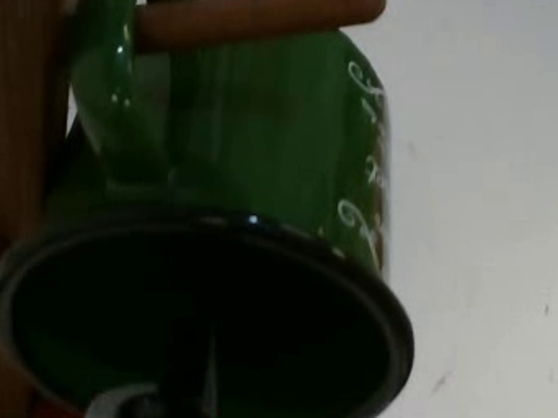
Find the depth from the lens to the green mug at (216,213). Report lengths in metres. The depth is 0.183 m.
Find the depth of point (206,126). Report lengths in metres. The depth is 0.196 m.
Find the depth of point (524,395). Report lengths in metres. The depth is 0.479 m.
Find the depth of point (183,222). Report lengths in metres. The depth is 0.183 m.
